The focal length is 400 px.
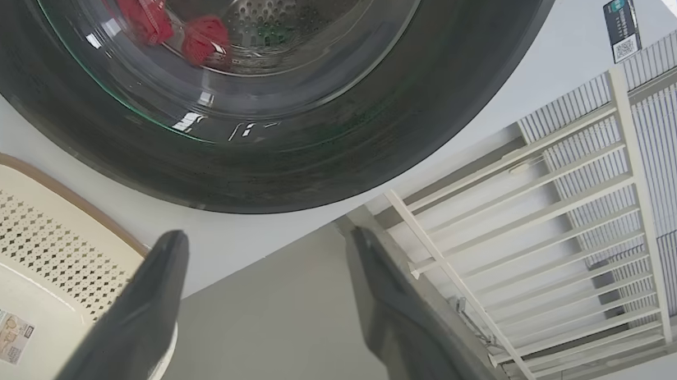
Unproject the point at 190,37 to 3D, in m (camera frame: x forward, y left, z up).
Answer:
(0.435, 0.167, 0.174)

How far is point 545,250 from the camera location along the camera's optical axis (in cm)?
198.1

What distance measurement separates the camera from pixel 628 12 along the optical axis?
1.328 ft

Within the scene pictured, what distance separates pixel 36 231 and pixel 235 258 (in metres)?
0.264

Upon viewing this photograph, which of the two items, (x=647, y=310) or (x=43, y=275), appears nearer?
(x=43, y=275)

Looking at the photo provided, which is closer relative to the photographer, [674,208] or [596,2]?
[596,2]

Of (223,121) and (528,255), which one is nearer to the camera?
(223,121)

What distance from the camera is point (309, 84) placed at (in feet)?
1.372

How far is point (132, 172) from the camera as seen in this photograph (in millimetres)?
386

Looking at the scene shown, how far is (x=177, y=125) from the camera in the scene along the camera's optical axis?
390mm

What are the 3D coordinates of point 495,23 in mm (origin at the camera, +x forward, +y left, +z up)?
(346, -124, 133)

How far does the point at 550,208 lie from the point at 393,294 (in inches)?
75.70

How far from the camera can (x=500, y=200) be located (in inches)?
70.83

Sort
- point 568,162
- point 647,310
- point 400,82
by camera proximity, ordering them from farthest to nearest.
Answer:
point 647,310 → point 568,162 → point 400,82

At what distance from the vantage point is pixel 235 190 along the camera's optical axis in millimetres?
420

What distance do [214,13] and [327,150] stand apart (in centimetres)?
20.3

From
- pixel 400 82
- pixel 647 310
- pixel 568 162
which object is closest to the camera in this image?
pixel 400 82

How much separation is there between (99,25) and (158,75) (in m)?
0.070

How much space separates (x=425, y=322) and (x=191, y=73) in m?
0.421

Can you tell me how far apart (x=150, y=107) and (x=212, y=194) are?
0.361ft

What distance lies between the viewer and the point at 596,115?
1523mm

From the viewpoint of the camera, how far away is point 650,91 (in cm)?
150.1

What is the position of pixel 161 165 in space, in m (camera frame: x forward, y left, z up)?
(0.391, 0.183, 0.026)
